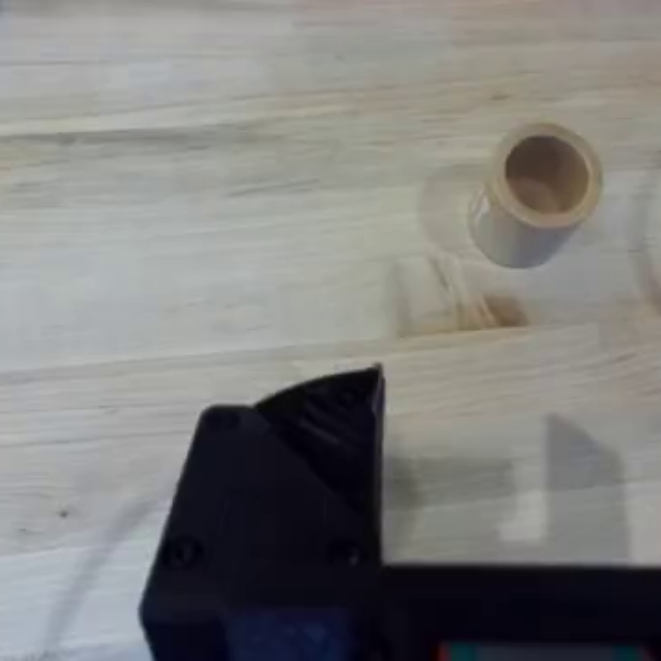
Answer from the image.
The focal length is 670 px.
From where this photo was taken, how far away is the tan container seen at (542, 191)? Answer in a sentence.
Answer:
Seen from the camera, the tan container seen at (542, 191) lies at a depth of 0.37 metres.
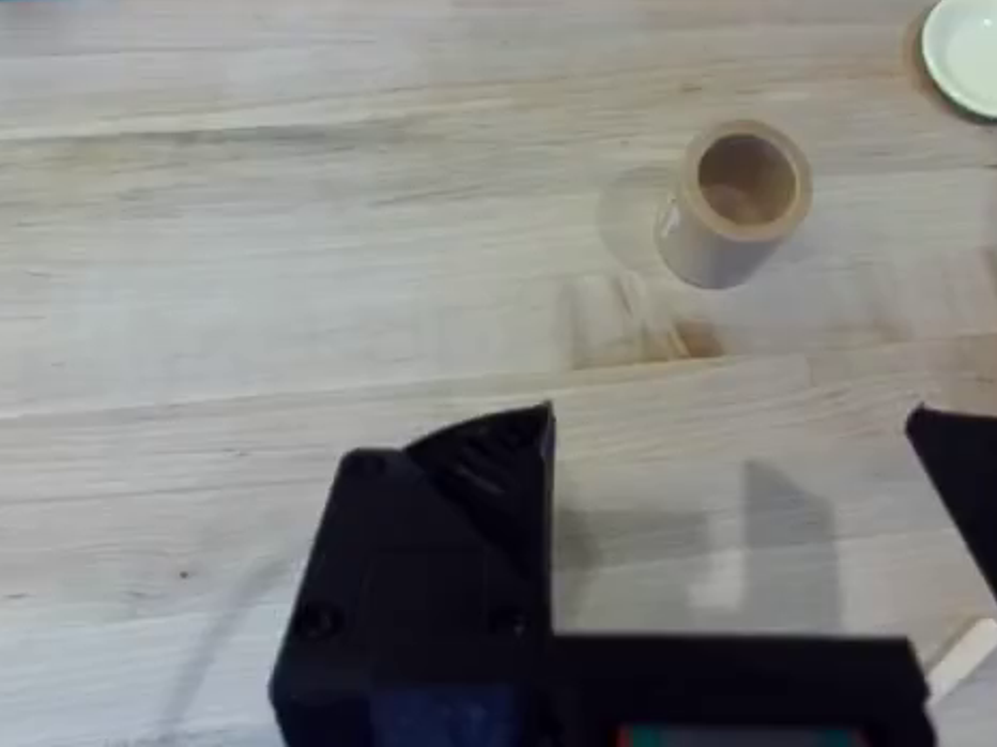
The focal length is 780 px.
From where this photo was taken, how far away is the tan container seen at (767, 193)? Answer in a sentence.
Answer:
Seen from the camera, the tan container seen at (767, 193) lies at a depth of 0.36 metres.
